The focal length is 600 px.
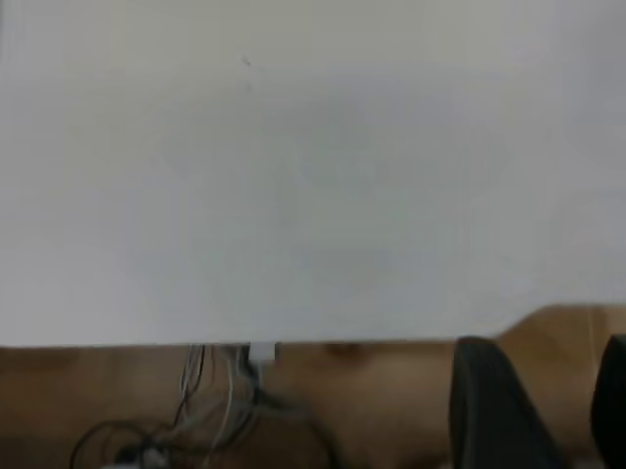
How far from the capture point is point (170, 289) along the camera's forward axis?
47.4cm

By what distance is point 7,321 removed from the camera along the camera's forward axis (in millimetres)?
476

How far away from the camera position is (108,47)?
518 mm

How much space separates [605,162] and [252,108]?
0.285 metres

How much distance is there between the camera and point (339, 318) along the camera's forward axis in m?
0.462

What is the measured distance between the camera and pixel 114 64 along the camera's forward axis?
515 mm

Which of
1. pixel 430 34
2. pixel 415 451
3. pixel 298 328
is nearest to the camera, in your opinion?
pixel 298 328

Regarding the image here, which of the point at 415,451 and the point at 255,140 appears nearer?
the point at 255,140

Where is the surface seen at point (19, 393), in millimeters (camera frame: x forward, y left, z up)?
(1038, 515, -261)

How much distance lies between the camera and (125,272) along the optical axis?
47.9 centimetres

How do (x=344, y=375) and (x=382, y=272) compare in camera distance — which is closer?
(x=382, y=272)

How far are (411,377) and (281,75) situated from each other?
2.044 ft

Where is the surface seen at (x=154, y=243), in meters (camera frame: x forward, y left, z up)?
(0.482, 0.133, -0.002)

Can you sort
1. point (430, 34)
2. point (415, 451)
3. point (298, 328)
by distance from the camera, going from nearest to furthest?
point (298, 328), point (430, 34), point (415, 451)

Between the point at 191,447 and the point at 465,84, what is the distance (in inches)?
29.40

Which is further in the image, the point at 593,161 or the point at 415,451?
the point at 415,451

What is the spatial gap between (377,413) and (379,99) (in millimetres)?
621

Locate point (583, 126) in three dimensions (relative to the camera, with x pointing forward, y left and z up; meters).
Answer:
(0.481, -0.210, 0.092)

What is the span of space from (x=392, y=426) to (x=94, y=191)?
2.148 feet

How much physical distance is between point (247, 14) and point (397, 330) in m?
0.296

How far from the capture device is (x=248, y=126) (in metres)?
0.498

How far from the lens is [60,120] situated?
0.508m

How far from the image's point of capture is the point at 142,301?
0.473m
